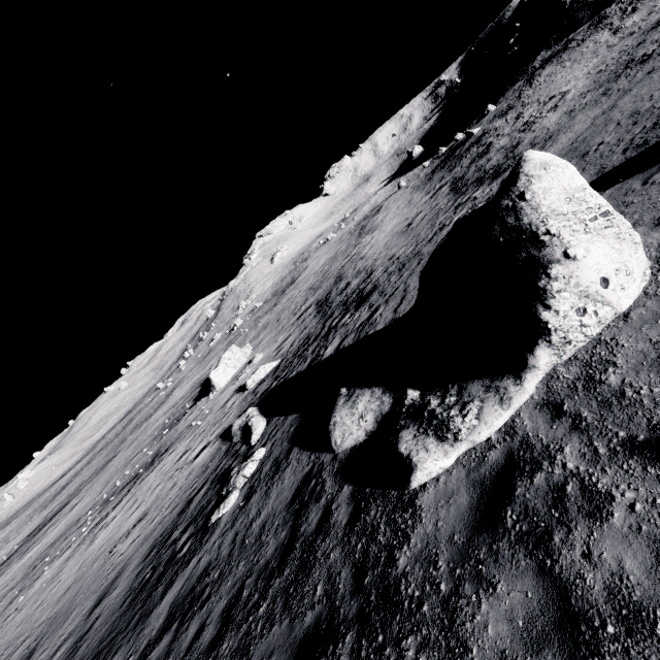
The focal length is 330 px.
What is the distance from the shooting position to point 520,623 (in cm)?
345

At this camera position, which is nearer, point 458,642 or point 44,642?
point 458,642

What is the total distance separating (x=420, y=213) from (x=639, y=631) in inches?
1293

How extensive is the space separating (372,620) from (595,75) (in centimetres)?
3699

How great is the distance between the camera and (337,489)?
779cm

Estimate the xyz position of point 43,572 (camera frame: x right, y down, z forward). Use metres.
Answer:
(-19.59, 16.63, 22.59)

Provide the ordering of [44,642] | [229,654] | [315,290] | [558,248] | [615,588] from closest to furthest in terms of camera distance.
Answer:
[615,588], [558,248], [229,654], [44,642], [315,290]

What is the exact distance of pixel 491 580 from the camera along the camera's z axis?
12.9ft

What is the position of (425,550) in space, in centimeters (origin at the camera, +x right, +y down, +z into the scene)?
(142, 328, 491)

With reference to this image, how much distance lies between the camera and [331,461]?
8.93 meters

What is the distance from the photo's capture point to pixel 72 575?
18.4m

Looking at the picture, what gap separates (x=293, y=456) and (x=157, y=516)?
11065 millimetres

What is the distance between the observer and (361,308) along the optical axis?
19672 millimetres

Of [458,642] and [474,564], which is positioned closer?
[458,642]

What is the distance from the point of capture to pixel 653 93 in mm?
12797

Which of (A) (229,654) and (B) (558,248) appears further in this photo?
(A) (229,654)

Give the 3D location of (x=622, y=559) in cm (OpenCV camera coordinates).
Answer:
(288, 226, 325)

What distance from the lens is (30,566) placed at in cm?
2636

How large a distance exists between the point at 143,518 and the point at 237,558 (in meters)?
12.7

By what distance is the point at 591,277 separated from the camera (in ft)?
17.9

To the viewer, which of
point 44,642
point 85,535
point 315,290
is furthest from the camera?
point 315,290

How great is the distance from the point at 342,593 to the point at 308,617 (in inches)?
31.5

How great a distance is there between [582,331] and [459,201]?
21799 millimetres
